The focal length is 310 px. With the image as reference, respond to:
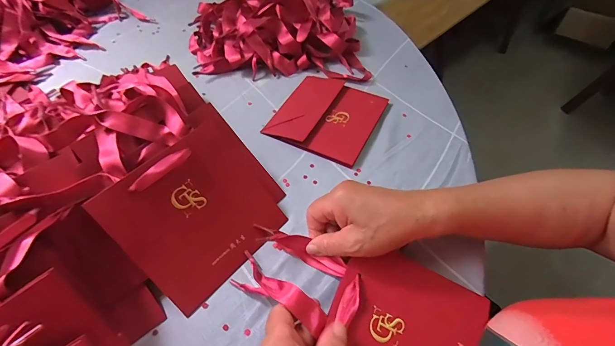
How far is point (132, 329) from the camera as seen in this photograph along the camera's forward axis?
0.276m

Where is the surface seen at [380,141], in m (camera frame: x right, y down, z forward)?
(0.100, -0.044, 0.435)

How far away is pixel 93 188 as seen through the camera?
11.76 inches

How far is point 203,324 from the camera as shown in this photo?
29.6 cm

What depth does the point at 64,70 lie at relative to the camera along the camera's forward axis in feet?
1.762

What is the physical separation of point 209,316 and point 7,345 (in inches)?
5.68

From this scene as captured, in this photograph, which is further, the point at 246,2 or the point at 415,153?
the point at 246,2

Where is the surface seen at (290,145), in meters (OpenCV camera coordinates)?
(-0.023, -0.037, 0.426)

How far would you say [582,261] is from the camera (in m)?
0.418

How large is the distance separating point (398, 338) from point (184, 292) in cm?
20.1

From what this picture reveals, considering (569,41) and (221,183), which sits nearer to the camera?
(221,183)

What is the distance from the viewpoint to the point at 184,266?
0.304 metres

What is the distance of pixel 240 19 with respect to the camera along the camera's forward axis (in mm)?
511

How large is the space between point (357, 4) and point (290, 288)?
0.593 meters

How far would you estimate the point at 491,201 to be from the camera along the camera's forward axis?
286 mm

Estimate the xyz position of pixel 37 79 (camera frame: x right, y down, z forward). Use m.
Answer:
(-0.451, -0.156, 0.526)

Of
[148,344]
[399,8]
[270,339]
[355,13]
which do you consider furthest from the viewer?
[399,8]

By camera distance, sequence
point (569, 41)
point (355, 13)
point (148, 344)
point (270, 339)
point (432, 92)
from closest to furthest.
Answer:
point (270, 339), point (148, 344), point (432, 92), point (355, 13), point (569, 41)

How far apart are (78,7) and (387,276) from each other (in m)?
0.770

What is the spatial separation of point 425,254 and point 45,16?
30.07 inches

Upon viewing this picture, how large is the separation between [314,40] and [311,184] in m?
0.289

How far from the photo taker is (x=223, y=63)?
1.712 feet

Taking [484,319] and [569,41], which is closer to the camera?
[484,319]
